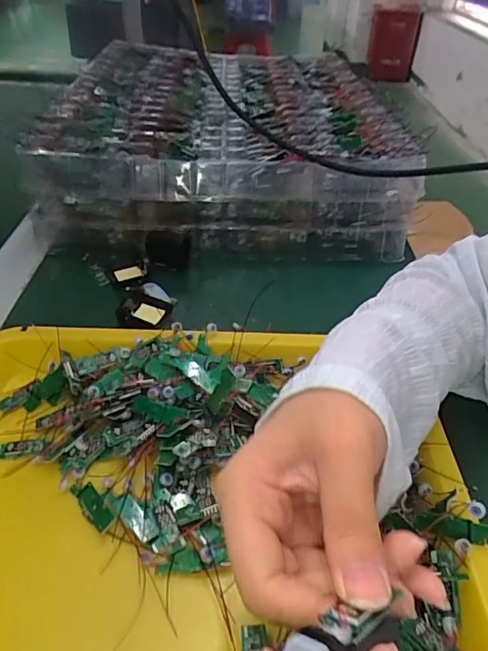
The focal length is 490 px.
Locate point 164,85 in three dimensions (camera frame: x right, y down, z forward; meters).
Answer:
(-0.110, -0.331, 0.680)

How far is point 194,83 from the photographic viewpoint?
741 mm

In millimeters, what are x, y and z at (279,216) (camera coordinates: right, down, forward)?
(38, -115, 520)

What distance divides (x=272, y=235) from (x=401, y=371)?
0.318m

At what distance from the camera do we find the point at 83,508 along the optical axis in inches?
11.61

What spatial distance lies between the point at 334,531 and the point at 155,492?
169 mm

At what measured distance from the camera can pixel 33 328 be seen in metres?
0.375

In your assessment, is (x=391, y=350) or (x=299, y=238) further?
(x=299, y=238)

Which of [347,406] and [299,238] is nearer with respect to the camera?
[347,406]

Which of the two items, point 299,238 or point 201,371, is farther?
point 299,238

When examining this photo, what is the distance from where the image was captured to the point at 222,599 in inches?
10.05

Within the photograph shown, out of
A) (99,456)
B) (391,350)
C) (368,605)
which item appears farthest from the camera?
(99,456)

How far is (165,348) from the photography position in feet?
1.207

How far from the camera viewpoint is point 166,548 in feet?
0.910

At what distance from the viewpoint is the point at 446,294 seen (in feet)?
1.036

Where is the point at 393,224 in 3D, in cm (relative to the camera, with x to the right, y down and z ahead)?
(15.8, -10.6, 52.0)

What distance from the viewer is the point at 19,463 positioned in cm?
31.8

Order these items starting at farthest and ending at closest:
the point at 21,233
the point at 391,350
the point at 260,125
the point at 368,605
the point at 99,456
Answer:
the point at 260,125 → the point at 21,233 → the point at 99,456 → the point at 391,350 → the point at 368,605

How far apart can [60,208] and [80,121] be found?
0.113 m

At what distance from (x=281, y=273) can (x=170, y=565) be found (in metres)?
0.319

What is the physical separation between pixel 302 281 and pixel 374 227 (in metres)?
0.099

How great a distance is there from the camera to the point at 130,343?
37.3 centimetres

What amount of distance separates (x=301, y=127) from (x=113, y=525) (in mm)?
455
